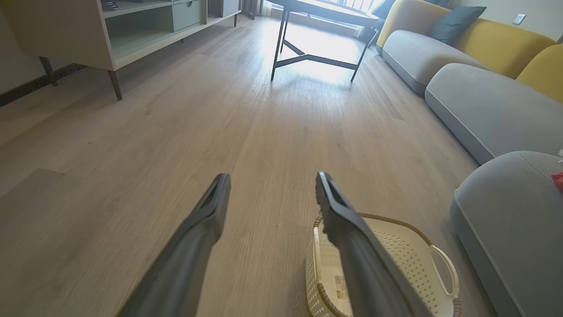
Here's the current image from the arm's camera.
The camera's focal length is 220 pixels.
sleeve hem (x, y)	sleeve hem not visible
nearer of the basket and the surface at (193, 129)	the basket
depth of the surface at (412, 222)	72.5 centimeters
